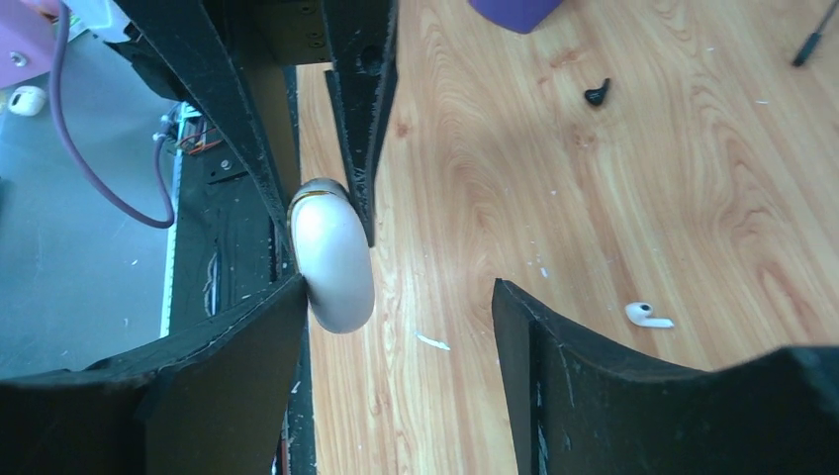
Query: The white stemmed earbud @ (639, 311) closer than 10 cm to the fingertips? (Y/N)
Result: N.
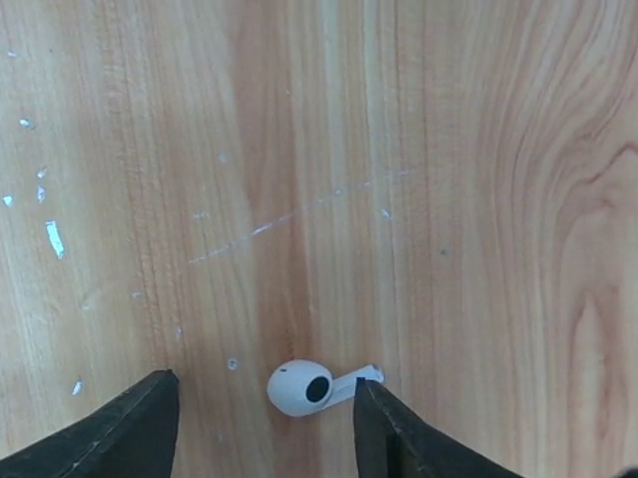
Query: The white earbud @ (306, 391) closer than 3 cm to the fingertips? (Y/N)
Result: Y.
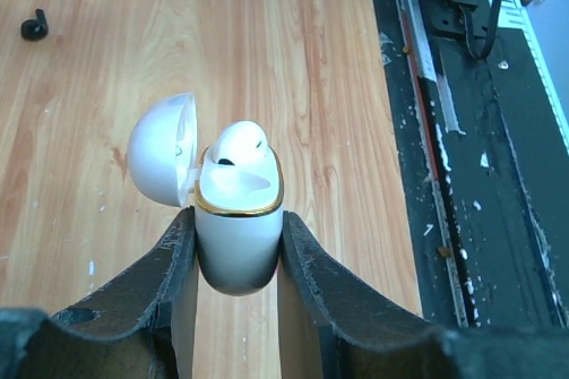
Query: The black earbud @ (34, 28) closer than 50 cm to the fingertips? (Y/N)
Result: Y.
